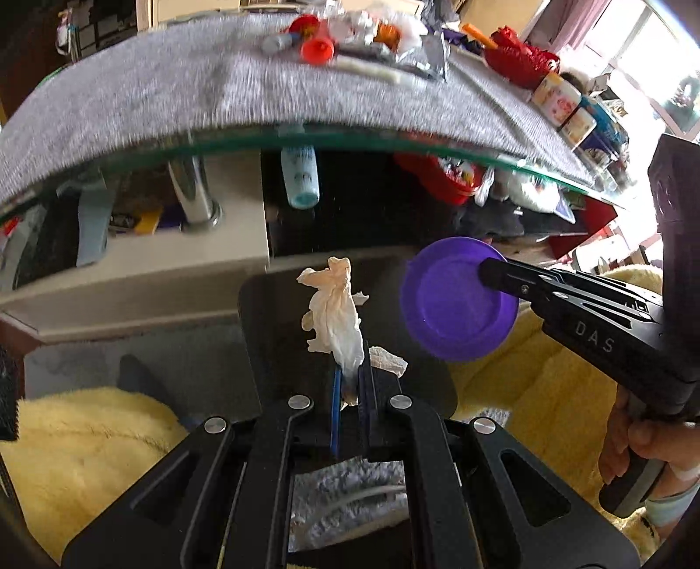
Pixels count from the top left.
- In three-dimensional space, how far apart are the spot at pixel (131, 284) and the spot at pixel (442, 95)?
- It's about 39.5 cm.
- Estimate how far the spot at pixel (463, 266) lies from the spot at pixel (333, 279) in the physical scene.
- roughly 9.2 cm
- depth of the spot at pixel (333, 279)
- That's 12.6 cm.
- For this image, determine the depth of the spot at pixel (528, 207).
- That's 41.4 cm.
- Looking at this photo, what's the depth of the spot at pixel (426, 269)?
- The camera is 17.5 cm from the spot at pixel (426, 269).
